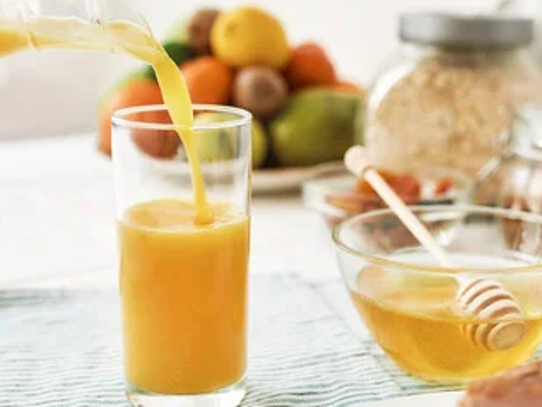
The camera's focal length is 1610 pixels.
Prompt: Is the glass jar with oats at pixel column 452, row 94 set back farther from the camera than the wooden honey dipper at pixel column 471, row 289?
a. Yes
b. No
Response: a

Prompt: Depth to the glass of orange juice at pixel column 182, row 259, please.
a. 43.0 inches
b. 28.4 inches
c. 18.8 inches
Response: b

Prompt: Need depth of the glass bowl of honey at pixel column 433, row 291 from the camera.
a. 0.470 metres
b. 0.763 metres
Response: b

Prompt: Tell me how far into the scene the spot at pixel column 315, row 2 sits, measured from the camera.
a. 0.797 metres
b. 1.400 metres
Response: b

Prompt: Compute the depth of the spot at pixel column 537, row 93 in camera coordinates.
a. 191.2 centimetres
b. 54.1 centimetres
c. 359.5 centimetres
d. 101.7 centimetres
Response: d

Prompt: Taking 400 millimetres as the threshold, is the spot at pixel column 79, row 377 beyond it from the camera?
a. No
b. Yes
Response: b

